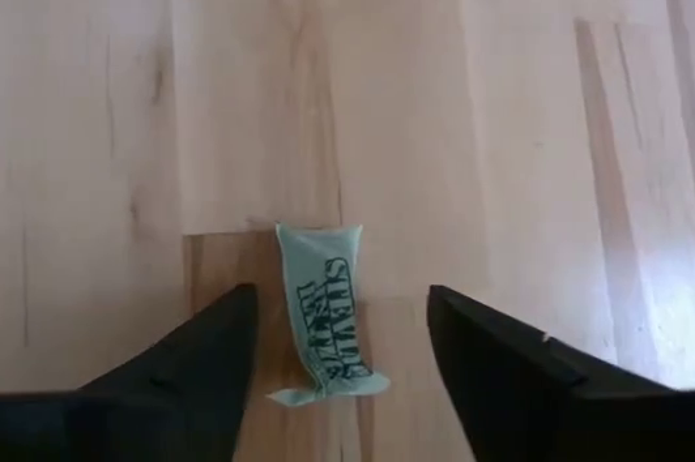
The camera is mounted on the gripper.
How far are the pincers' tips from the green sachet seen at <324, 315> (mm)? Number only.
7

